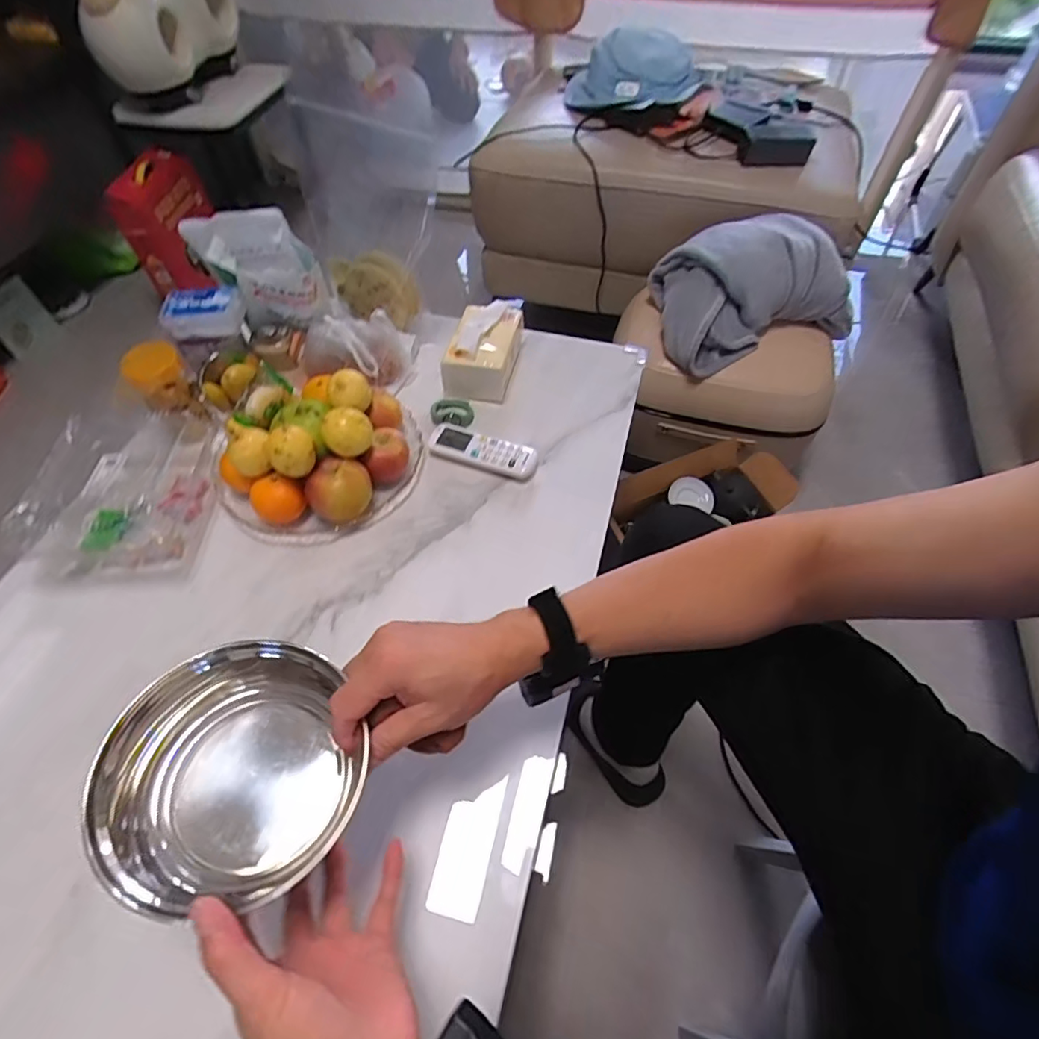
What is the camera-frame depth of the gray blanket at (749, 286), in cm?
100.8
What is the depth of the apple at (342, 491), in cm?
63.7
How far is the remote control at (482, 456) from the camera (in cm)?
70.8
